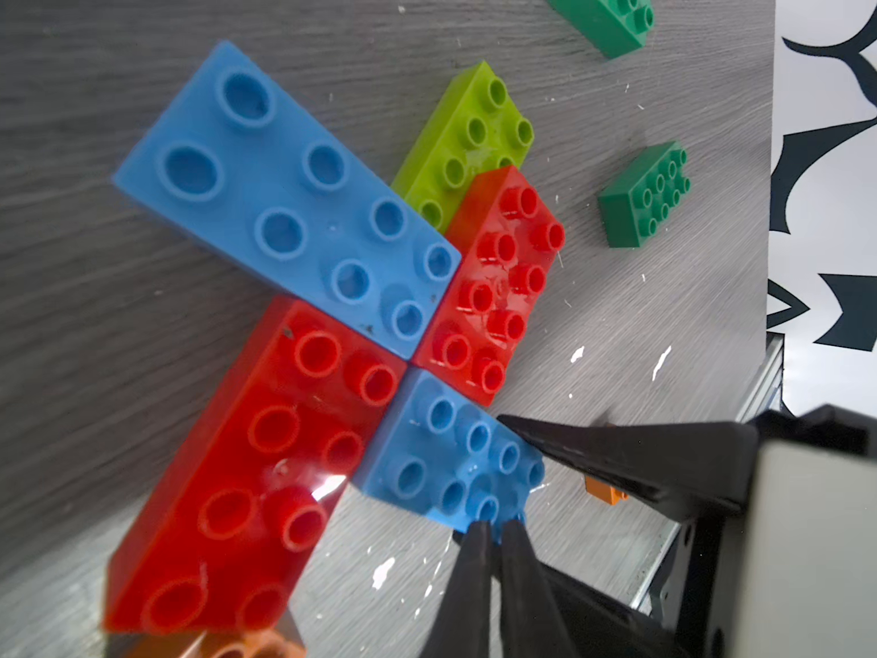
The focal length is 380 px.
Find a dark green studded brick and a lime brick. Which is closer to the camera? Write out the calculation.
Dark green studded brick: pixel (640, 197), depth ≈ 20.4 cm
Lime brick: pixel (477, 134), depth ≈ 12.1 cm
Compare the depths: 12.1 < 20.4
Closer to the camera: lime brick
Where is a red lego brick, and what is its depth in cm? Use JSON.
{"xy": [215, 549], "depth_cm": 6.8}
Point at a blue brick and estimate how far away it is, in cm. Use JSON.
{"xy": [238, 167], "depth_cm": 6.7}
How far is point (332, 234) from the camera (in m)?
0.08
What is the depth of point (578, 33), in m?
0.19
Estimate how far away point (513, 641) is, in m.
0.06
